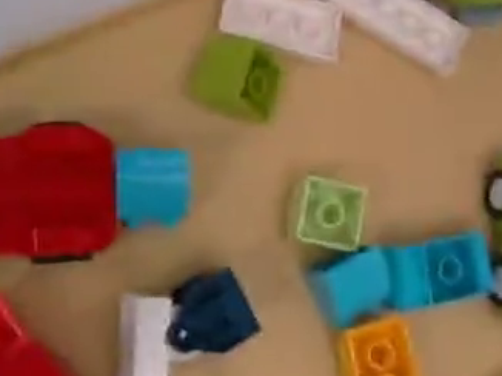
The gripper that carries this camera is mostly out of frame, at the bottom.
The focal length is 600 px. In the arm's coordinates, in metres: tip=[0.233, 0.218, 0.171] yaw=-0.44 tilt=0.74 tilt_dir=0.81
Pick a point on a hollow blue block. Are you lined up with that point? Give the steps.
Hollow blue block: at (151, 174)
Going straight down, the gripper lands at: (158, 328)
Offset right in the image ≈ -0.004 m
Offset up in the image ≈ 0.065 m
Image right, in the arm's axes = (cos(yaw), sin(yaw)) = (cos(-0.44), sin(-0.44)) = (0.905, -0.426)
Image up, in the arm's axes = (-sin(yaw), cos(yaw)) = (0.426, 0.905)
Move = offset right × image right + offset up × image up = -0.004 × (0.905, -0.426) + 0.065 × (0.426, 0.905) = (0.024, 0.061) m
Goal = tip + move = (0.233, 0.218) + (0.024, 0.061) = (0.257, 0.279) m
Length of the move = √(0.024² + 0.061²) = 0.066 m
Lined up (within 0.02 m)? 0.066 ≥ 0.02, so no
